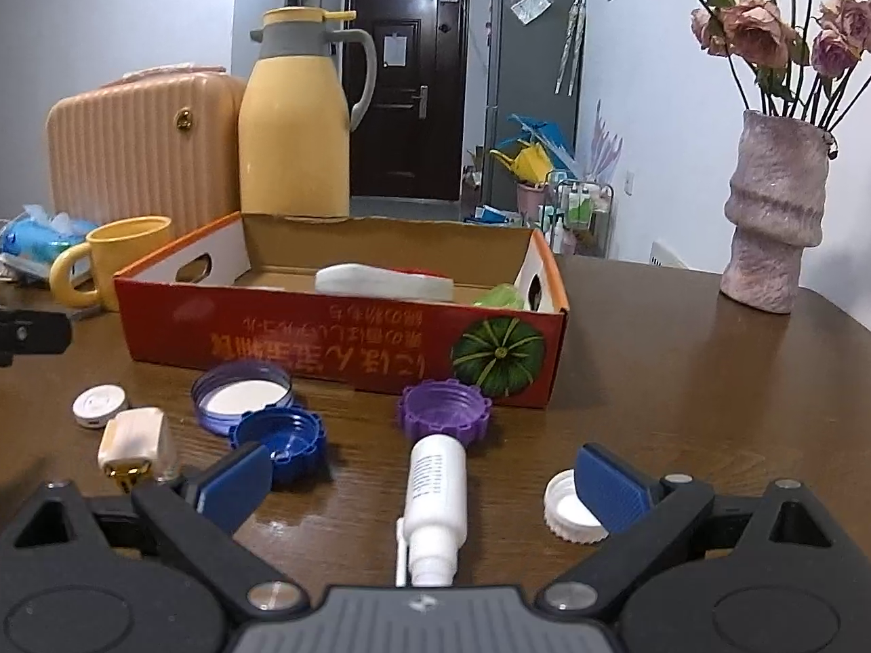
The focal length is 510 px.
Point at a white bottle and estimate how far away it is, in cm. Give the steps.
Pixel: (437, 494)
Edge pixels: (403, 510), (467, 511)
Span in the image = sqrt((467 - 403)^2 + (511 - 510)^2) = 64 px
True span: about 2.8 cm
Distance = focal length * true span / span in the image = 510 * 2.8 / 64 = 22.3 cm
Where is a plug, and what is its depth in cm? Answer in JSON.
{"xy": [133, 436], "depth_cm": 21.6}
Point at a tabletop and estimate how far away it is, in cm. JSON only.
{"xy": [729, 416], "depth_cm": 32.3}
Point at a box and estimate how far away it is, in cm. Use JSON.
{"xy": [355, 342], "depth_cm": 32.0}
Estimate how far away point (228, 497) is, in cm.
10.1
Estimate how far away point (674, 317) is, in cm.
48.8
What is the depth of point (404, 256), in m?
0.53
